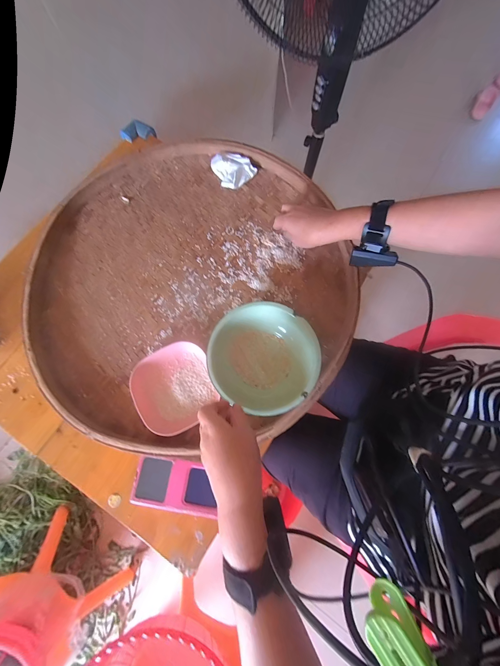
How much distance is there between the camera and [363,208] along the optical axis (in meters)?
0.372

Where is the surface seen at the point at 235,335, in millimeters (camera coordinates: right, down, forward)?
(-27, 5, 473)

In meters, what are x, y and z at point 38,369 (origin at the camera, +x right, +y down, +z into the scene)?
(-0.377, 0.065, 0.442)

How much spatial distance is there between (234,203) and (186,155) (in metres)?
0.175

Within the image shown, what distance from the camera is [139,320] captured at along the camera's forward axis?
49.7cm

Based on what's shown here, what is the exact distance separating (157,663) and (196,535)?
1.660 ft

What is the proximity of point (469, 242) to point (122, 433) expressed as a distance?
0.593 metres

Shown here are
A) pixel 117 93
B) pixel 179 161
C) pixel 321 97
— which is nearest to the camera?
pixel 179 161

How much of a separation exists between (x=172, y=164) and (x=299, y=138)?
47.58 inches

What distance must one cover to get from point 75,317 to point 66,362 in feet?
0.299

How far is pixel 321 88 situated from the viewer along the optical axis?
0.655 m

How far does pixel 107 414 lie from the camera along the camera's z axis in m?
0.450

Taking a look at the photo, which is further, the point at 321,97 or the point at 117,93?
the point at 117,93

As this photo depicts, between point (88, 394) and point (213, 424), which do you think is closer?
point (213, 424)

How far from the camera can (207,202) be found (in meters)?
0.573

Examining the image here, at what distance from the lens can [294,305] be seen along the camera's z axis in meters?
0.503

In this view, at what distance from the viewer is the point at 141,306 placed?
50.4 centimetres

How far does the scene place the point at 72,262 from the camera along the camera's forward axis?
0.532 metres

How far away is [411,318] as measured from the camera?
4.069 ft

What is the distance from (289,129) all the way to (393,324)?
1229mm

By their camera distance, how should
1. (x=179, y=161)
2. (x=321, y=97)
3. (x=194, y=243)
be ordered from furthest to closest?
(x=321, y=97)
(x=179, y=161)
(x=194, y=243)

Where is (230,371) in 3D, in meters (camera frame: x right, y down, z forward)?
(-0.036, 0.072, 0.463)

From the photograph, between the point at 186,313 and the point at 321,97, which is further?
the point at 321,97
